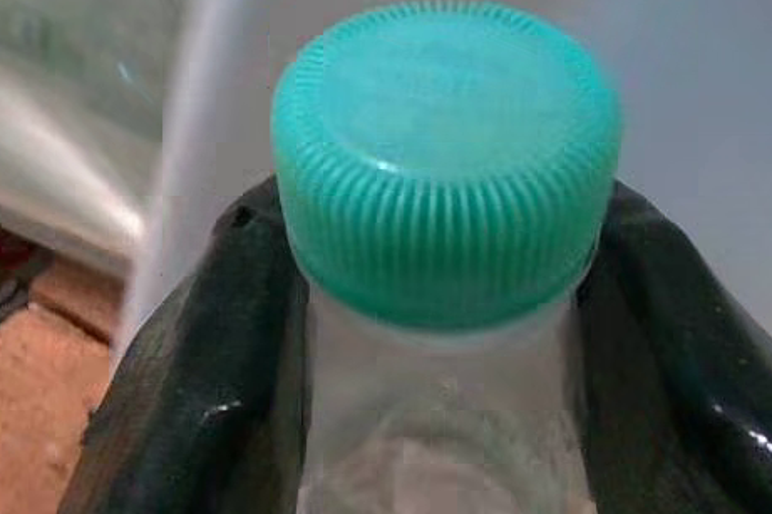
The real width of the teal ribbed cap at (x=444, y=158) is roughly 0.034 m.
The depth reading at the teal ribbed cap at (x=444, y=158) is 0.061 m.
